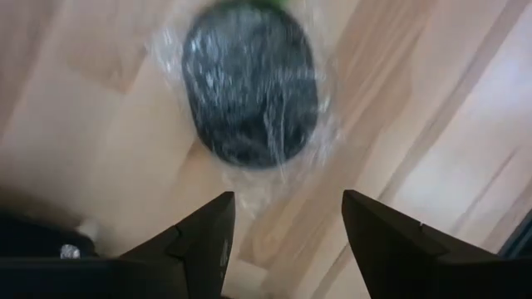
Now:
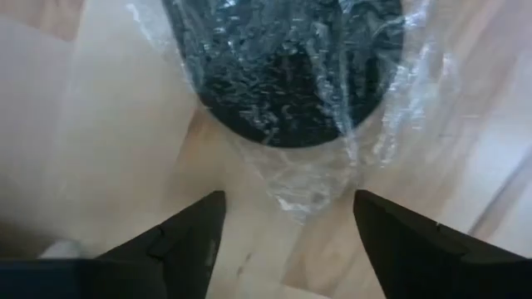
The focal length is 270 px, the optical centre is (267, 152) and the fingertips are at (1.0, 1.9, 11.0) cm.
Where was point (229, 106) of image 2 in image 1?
[215, 140]
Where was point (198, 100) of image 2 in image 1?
[196, 135]
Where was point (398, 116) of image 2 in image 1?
[312, 158]
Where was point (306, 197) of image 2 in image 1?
[257, 200]
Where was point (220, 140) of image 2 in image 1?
[208, 162]
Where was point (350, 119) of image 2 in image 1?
[284, 154]
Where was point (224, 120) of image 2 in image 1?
[211, 149]
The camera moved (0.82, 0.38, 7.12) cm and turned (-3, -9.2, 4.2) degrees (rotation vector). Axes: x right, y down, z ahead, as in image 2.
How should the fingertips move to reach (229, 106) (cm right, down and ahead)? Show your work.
Same point in image 1: (215, 140)
Lens distortion: small
Corrected for the turn = (215, 140) rotated by (3, 9.2, -4.2) degrees = (258, 128)
Disparity in x = 258 - 229 = 29 px
Pixels from centre = 258 - 267 = -9 px
Depth = (focal length * move right - pixels from centre * move ahead) / disparity = (270 * 0.82 - (-9) * 7.12) / 29 = (221.4 - (-64.08)) / 29 = 285.48 / 29 = 9.8 cm
Right of the camera = (x - centre x) * depth / focal length = (229 - 267) * 9.8 / 270 = -1.4 cm
Down from the camera = (y - centre y) * depth / focal length = (106 - 152) * 9.8 / 270 = -1.7 cm
From the fingertips = (right, down, depth) - fingertips = (-1.4, -1.7, 9.8) - (1.0, 1.9, 11.0) = (-2.4, -3.6, -1.2) cm
Would closing now pinch that exact spot? no
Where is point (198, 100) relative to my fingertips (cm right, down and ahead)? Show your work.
Same point in image 1: (196, 135)
Lens distortion: small
Corrected for the turn = (196, 135) rotated by (3, 9.2, -4.2) degrees = (239, 125)
Disparity in x = 239 - 198 = 41 px
Pixels from centre = 239 - 267 = -28 px
Depth = (focal length * move right - pixels from centre * move ahead) / disparity = (270 * 0.82 - (-28) * 7.12) / 41 = (221.4 - (-199.36)) / 41 = 420.76 / 41 = 10.3 cm
Right of the camera = (x - centre x) * depth / focal length = (198 - 267) * 10.3 / 270 = -2.6 cm
Down from the camera = (y - centre y) * depth / focal length = (100 - 152) * 10.3 / 270 = -2.0 cm
From the fingertips = (right, down, depth) - fingertips = (-2.6, -2.0, 10.3) - (1.0, 1.9, 11.0) = (-3.6, -3.9, -0.7) cm
Would closing now pinch that exact spot? no
